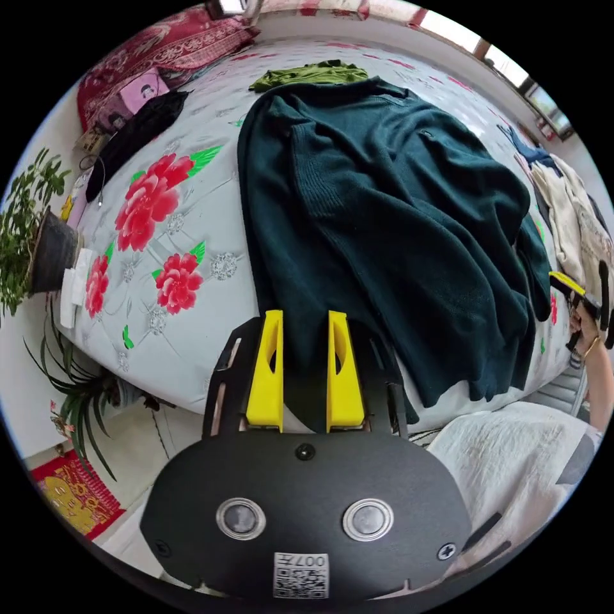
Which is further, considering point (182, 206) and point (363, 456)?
point (182, 206)

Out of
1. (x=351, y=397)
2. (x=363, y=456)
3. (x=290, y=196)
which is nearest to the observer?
(x=363, y=456)

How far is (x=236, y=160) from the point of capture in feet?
0.614

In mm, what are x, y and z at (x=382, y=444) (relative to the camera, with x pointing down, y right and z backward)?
(44, 24, -47)

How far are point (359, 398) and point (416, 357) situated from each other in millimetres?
138

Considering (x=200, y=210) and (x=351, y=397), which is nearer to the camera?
(x=351, y=397)

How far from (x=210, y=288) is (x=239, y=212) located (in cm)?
9.7

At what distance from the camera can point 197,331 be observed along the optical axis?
0.584 ft

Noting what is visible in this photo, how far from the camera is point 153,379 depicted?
0.590 feet

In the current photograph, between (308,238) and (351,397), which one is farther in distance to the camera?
(308,238)

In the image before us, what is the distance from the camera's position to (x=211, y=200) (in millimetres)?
187

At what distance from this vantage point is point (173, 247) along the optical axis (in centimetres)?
18.7

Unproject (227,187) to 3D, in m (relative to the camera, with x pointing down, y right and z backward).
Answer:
(-0.162, -0.107, -0.187)

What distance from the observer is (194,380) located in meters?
0.176

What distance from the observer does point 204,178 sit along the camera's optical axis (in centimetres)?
18.8

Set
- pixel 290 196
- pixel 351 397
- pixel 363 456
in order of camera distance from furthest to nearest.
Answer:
pixel 290 196
pixel 351 397
pixel 363 456

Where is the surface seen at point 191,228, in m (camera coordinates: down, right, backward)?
(-0.107, -0.151, -0.187)

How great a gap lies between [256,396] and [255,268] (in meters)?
0.140

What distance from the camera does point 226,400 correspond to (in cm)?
6.5

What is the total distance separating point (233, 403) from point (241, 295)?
0.444ft

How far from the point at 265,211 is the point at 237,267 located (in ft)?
0.227

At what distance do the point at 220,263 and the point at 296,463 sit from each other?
0.649 ft

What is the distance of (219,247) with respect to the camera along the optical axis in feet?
0.607
